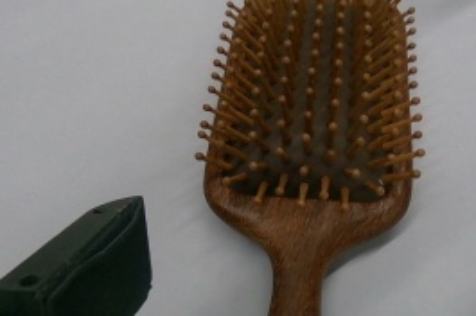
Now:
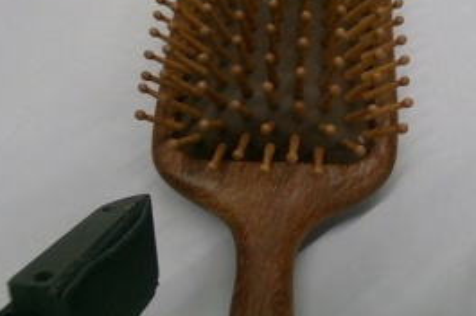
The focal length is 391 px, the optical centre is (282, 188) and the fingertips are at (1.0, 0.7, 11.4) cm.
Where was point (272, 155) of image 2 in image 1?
[306, 192]
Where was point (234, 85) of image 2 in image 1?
[276, 134]
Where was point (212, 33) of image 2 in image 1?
[260, 92]
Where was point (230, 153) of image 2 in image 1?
[272, 190]
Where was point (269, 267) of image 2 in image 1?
[301, 287]
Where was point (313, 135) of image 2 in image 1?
[341, 177]
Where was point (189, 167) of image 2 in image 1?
[235, 201]
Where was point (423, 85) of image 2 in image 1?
[434, 138]
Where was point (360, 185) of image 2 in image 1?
[379, 221]
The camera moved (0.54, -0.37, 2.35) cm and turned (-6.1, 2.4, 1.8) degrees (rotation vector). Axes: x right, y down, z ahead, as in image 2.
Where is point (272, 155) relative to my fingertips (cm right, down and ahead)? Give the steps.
Same point in image 1: (306, 192)
Lens distortion: small
Corrected for the turn = (306, 192) rotated by (6.1, -2.4, -1.8) degrees = (289, 150)
Parallax in x = 289 − 272 = 17 px
Pixels from centre = 289 − 282 = 7 px
Depth = (focal length × move right − pixels from centre × move ahead) / parallax = (391 × 0.54 − 7 × 2.35) / 17 = (211.14 − 16.45) / 17 = 194.69 / 17 = 11.5 cm
Right of the camera = (x − centre x) × depth / focal length = (272 − 282) × 11.5 / 391 = -0.3 cm
Down from the camera = (y − centre y) × depth / focal length = (155 − 188) × 11.5 / 391 = -1.0 cm
Offset = (right, down, depth) − fingertips = (-0.3, -1.0, 11.5) − (1.0, 0.7, 11.4) = (-1.3, -1.7, 0.1) cm
Between the fingers? maybe
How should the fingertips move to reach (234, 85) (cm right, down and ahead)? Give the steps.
Same point in image 1: (276, 134)
Lens distortion: small
Corrected for the turn = (276, 134) rotated by (6.1, -2.4, -1.8) degrees = (257, 91)
Parallax in x = 257 − 234 = 23 px
Pixels from centre = 257 − 282 = -25 px
Depth = (focal length × move right − pixels from centre × move ahead) / parallax = (391 × 0.54 − (-25) × 2.35) / 23 = (211.14 − (-58.75)) / 23 = 269.89 / 23 = 11.7 cm
Right of the camera = (x − centre x) × depth / focal length = (234 − 282) × 11.7 / 391 = -1.4 cm
Down from the camera = (y − centre y) × depth / focal length = (85 − 188) × 11.7 / 391 = -3.1 cm
Offset = (right, down, depth) − fingertips = (-1.4, -3.1, 11.7) − (1.0, 0.7, 11.4) = (-2.4, -3.8, 0.3) cm
Between the fingers? no
